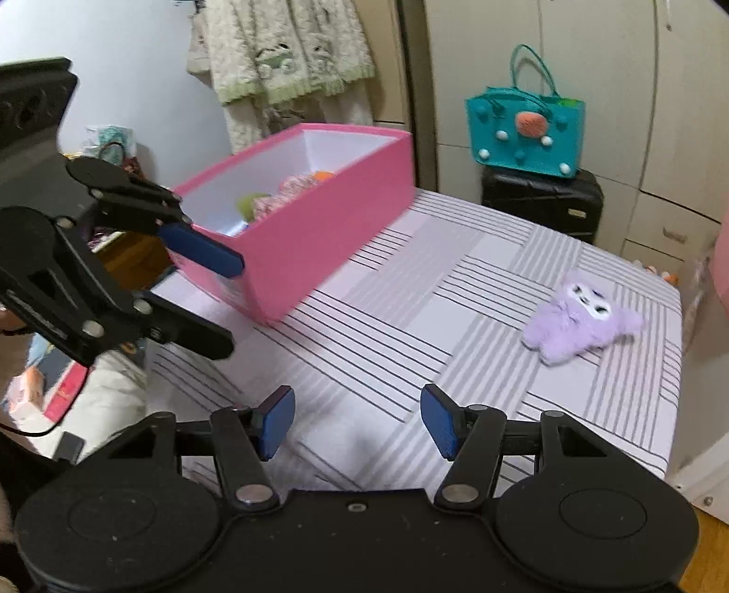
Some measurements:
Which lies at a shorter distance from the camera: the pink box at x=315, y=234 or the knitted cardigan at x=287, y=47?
The pink box.

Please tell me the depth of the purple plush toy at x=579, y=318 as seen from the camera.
25.2 centimeters.

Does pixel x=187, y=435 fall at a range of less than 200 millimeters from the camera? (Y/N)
Y.

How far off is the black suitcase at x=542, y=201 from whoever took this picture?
79.3 centimeters.

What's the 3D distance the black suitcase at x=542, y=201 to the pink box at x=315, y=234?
70.7 centimeters.

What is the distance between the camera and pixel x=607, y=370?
24.6 centimeters.

